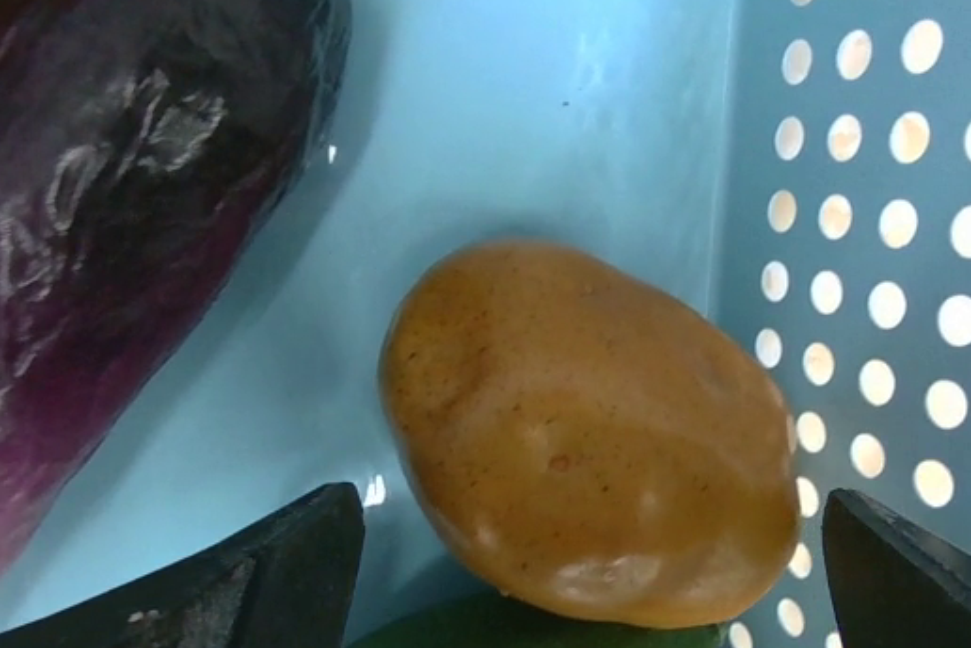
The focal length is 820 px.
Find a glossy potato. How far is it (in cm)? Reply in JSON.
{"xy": [591, 419], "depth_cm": 12.9}
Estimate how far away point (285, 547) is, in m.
0.11
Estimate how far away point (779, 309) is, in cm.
17.6
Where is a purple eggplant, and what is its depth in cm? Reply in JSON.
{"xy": [110, 145], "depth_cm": 10.4}
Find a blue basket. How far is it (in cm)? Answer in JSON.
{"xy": [620, 102], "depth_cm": 17.4}
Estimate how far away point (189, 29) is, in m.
0.11
